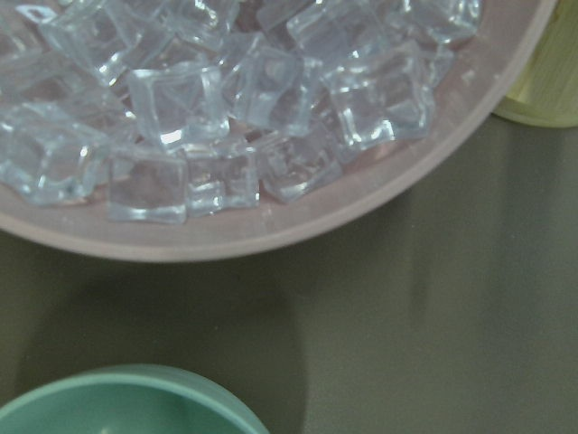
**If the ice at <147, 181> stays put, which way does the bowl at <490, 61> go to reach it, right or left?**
left

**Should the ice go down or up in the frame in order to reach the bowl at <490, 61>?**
up

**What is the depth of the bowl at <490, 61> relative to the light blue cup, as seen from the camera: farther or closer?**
closer

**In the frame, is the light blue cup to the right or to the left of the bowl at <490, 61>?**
left

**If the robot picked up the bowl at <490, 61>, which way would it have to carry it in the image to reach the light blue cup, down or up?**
down

